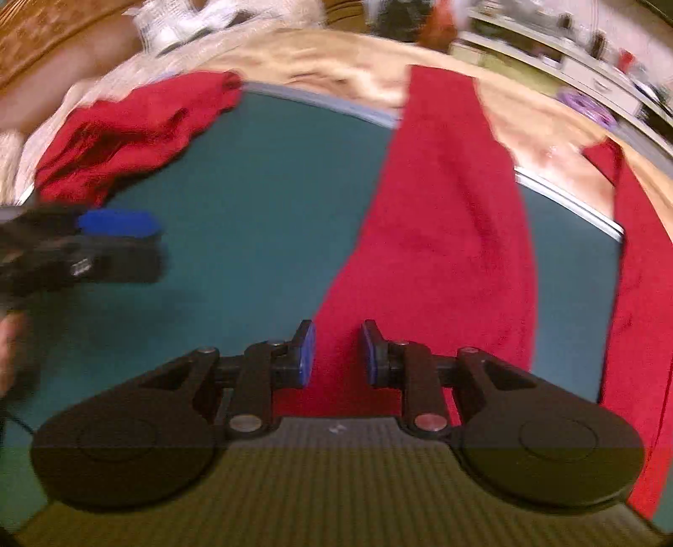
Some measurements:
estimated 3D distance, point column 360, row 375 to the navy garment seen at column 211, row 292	Not found.
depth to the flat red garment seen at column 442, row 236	19.5 cm.
